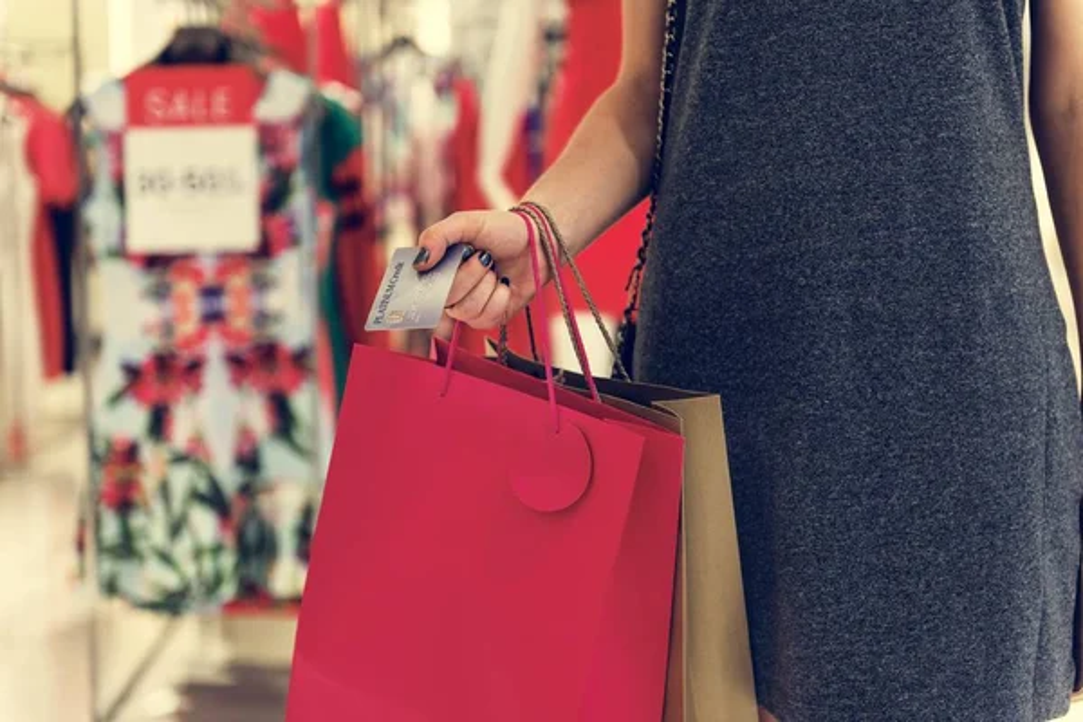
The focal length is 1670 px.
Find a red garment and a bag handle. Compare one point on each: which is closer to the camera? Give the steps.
Red garment: pixel (56, 195), depth: about 294.9 cm
Bag handle: pixel (542, 333), depth: about 135.0 cm
Comparison: 135.0 < 294.9
Answer: bag handle
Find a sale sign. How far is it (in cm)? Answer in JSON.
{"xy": [192, 161], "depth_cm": 248.0}
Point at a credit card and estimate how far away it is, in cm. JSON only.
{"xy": [414, 293], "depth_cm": 134.8}
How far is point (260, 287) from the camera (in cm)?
249.5
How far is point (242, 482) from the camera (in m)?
2.54
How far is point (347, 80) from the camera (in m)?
2.90
